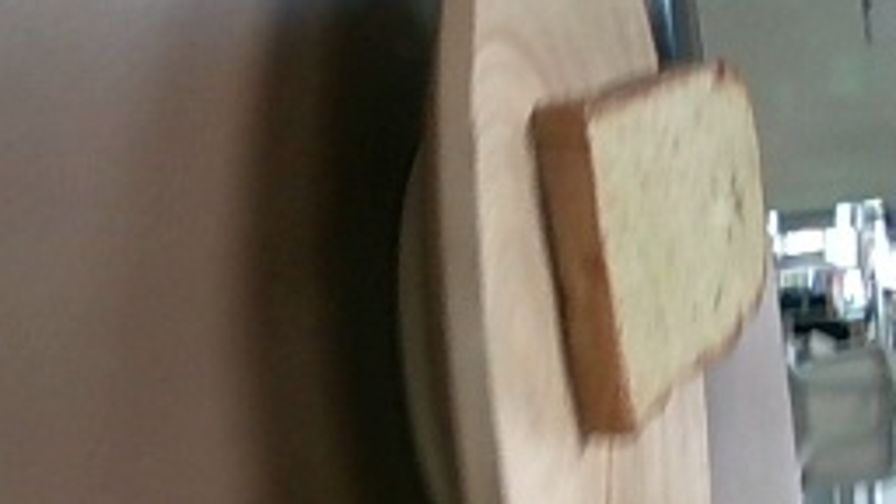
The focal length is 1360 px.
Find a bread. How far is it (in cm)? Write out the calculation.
Position in the image: (649, 162)
Endpoints: (636, 80), (680, 378)
Span in the image = sqrt((680 - 636)^2 + (378 - 80)^2) = 301 px
Actual span: about 8.8 cm
Depth = focal length * actual span / span in the image = 1360 * 8.8 / 301 = 39.8 cm
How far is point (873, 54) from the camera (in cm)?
78.7
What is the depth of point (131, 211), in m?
0.24
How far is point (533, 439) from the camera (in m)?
0.32
